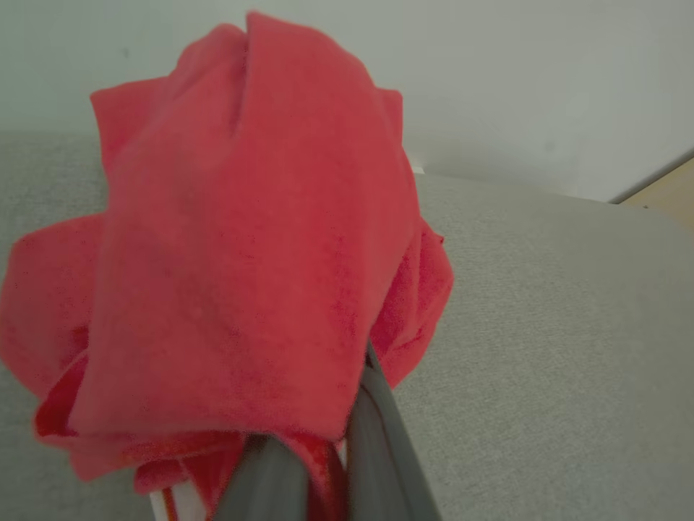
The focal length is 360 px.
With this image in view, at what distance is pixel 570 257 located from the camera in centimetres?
31.2

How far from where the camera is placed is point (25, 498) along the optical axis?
11.1 cm

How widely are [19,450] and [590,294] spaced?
368 mm

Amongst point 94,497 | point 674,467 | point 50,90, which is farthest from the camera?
point 50,90

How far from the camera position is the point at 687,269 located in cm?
40.7

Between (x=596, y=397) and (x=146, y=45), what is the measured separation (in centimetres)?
49.8

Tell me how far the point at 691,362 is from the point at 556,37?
1.343 ft

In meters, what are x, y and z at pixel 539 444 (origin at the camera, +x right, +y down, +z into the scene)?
(0.110, 0.106, 0.204)

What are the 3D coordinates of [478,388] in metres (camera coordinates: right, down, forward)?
(0.075, 0.074, 0.205)

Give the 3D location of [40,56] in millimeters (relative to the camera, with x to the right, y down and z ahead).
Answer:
(-302, -201, 320)

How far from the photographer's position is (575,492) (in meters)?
0.20

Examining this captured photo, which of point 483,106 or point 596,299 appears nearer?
point 596,299

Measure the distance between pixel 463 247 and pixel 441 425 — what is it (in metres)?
0.13

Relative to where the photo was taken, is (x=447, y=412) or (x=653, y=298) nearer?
(x=447, y=412)

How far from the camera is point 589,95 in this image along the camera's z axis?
57.3 cm

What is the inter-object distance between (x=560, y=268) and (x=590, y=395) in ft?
0.34

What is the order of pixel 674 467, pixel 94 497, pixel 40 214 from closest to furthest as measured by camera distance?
pixel 94 497, pixel 40 214, pixel 674 467

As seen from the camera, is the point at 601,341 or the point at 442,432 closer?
the point at 442,432

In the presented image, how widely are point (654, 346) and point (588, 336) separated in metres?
0.09

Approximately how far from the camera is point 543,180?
31.44 inches

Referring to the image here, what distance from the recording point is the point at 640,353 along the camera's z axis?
28.6cm

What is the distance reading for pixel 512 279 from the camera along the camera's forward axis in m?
0.27

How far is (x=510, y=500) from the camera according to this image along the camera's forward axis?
7.09 inches
